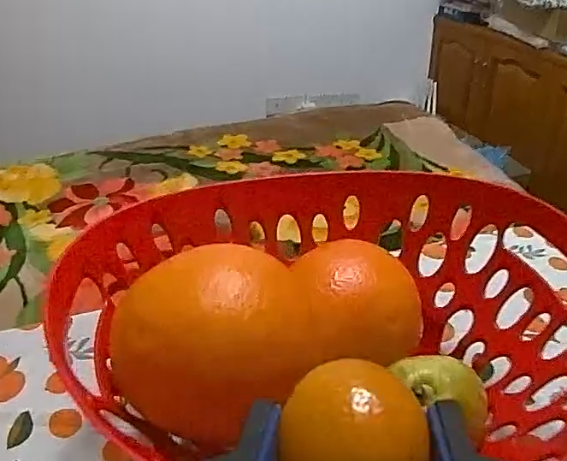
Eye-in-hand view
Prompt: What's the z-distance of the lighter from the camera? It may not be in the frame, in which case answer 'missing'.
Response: missing

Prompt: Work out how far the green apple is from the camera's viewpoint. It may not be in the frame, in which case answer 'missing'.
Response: around 203 mm

